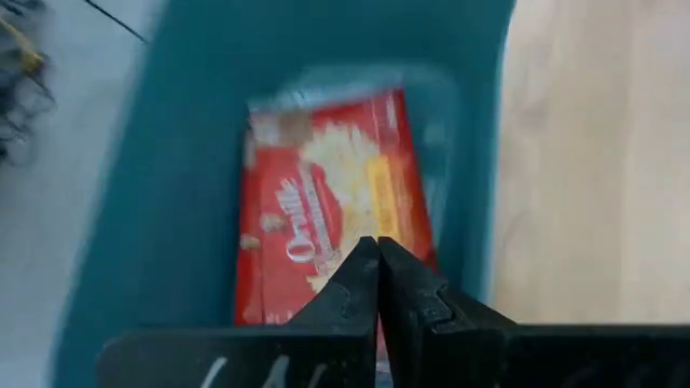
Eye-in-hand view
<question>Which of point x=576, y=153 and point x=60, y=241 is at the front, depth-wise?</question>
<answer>point x=576, y=153</answer>
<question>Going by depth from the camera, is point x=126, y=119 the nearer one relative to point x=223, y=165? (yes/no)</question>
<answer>yes</answer>
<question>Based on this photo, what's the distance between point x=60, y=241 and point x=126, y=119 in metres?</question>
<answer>0.247 meters</answer>
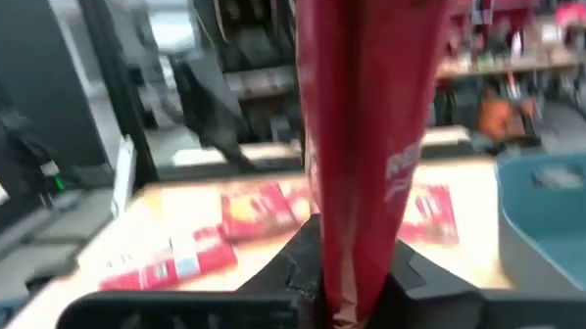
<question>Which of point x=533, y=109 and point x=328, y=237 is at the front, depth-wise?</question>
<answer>point x=328, y=237</answer>
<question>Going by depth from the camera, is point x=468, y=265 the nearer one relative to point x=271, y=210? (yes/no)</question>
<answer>yes</answer>
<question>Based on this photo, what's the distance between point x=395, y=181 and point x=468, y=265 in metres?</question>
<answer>0.374 meters</answer>
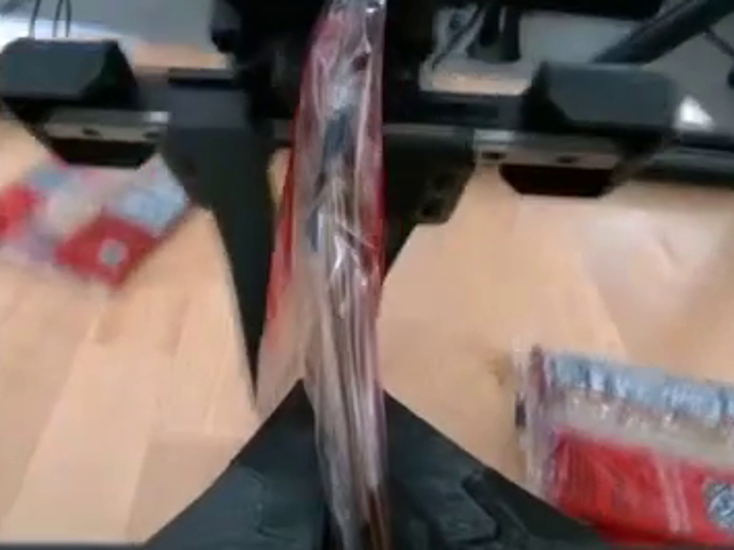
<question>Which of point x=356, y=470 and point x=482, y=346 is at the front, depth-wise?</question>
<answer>point x=356, y=470</answer>
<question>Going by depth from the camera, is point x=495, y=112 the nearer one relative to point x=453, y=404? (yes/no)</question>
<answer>yes</answer>
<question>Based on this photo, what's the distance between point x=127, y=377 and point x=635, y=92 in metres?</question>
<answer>0.239 meters</answer>
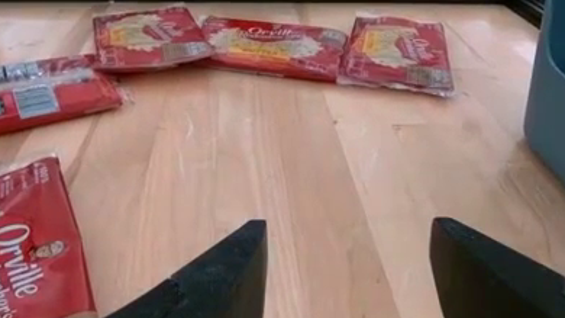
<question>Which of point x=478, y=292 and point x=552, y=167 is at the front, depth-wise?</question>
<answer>point x=478, y=292</answer>
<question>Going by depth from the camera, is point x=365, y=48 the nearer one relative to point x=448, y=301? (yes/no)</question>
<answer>no</answer>
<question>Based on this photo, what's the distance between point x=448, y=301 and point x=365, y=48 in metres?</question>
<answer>0.393 meters</answer>
